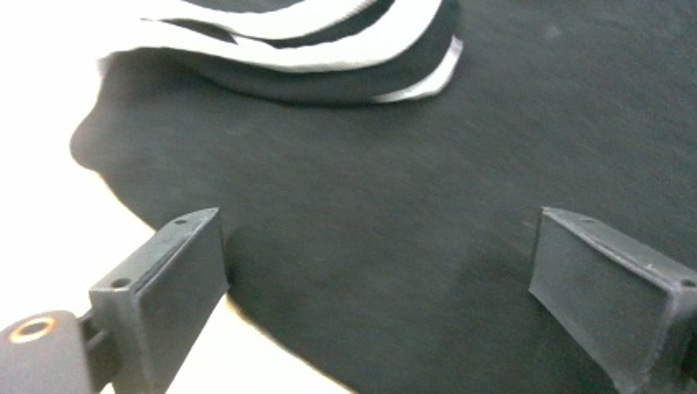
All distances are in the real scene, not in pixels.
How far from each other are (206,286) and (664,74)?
194 millimetres

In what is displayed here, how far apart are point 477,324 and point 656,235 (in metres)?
0.070

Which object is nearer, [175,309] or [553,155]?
[175,309]

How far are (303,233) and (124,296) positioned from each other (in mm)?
64

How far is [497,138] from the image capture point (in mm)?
136

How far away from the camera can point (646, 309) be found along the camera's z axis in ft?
0.199

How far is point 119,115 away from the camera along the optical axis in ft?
0.461

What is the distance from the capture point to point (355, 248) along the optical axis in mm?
115

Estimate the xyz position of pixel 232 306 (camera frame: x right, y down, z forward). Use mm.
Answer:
(-35, 32, 106)

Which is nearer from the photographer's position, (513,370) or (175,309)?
(175,309)

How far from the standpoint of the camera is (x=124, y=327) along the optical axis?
0.192 feet

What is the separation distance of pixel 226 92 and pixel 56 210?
0.074 m

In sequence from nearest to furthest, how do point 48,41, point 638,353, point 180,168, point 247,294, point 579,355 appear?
point 638,353, point 579,355, point 247,294, point 180,168, point 48,41

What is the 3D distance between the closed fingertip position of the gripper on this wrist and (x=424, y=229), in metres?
0.017

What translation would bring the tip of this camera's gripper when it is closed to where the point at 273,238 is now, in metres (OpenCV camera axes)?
(-0.034, 0.006, 0.004)

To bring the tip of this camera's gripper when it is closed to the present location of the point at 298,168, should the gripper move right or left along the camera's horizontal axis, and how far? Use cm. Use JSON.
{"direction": "left", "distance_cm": 2.8}

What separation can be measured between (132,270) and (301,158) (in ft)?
0.254

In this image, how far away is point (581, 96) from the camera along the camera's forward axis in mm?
146

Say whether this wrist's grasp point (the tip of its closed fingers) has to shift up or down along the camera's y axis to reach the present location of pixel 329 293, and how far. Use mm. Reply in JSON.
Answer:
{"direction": "down", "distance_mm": 22}

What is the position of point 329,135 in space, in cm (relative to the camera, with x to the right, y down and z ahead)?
(-0.7, -2.4, 13.8)

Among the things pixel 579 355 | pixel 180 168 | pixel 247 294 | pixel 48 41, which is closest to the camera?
pixel 579 355

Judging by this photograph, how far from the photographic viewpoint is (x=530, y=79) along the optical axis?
0.151 meters

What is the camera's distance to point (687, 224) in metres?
0.118

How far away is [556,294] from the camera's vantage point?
82 mm

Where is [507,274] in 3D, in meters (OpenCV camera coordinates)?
(0.046, 0.023, 0.104)

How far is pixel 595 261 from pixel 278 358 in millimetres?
81

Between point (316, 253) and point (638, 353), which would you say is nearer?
point (638, 353)
